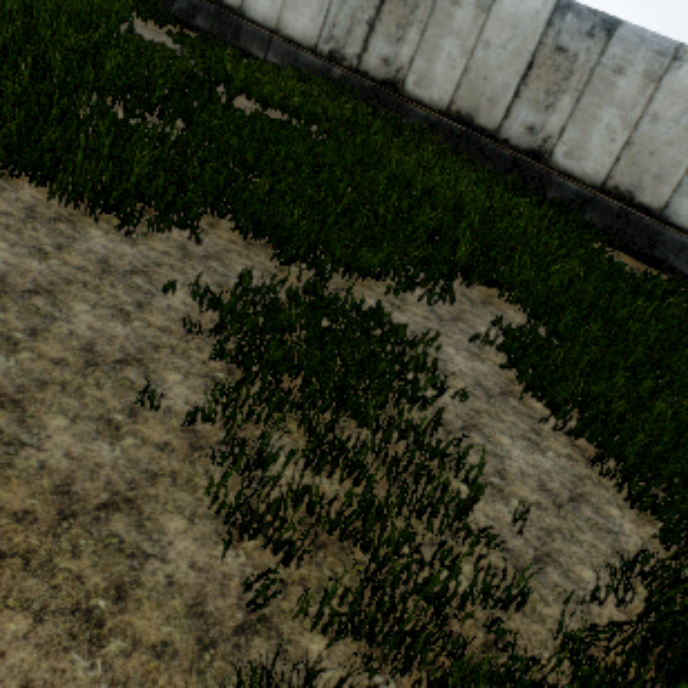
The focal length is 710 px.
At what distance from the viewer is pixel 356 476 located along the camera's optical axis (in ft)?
15.6

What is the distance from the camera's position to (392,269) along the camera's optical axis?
807 centimetres

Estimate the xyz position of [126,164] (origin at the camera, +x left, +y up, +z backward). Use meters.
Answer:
(2.31, 1.90, -7.46)

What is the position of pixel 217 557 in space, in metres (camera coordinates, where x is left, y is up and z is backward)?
(0.68, -1.14, -3.82)

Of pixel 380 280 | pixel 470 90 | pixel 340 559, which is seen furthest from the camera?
pixel 470 90

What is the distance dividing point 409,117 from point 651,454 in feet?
37.2

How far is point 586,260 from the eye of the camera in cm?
1170

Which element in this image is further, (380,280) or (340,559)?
(380,280)

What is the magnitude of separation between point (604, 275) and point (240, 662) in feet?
29.8

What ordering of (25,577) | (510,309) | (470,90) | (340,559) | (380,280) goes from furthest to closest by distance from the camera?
(470,90) → (510,309) → (380,280) → (340,559) → (25,577)

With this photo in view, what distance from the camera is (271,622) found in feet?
11.8

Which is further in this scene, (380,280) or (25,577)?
(380,280)

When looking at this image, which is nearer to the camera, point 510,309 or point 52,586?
point 52,586

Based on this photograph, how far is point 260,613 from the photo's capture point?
3.62 metres

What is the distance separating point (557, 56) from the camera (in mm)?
14208

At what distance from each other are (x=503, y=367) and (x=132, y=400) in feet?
13.0

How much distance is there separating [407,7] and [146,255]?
11.5 metres

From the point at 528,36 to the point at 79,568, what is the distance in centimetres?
1404

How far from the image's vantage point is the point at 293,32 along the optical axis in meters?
16.9

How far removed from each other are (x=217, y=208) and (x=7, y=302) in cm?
324

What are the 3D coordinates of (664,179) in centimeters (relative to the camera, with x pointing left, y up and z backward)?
(-610, 315, -1378)

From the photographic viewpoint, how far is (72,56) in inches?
402

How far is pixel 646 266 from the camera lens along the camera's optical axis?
46.5ft
